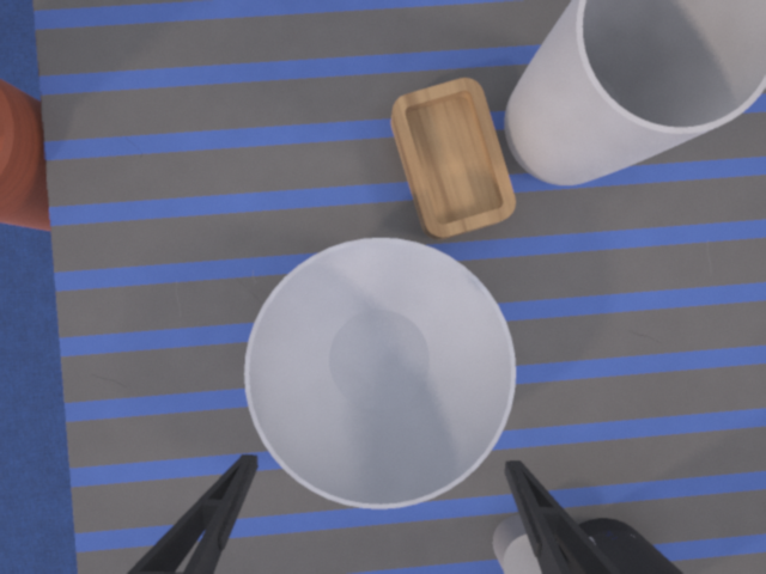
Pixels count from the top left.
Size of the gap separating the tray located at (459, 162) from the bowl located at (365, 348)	1.9 cm
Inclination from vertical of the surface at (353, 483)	21 deg
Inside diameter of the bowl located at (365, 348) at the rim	13.7 cm
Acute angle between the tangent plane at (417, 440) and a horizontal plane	37 deg
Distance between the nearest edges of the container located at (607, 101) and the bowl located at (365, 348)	7.7 cm
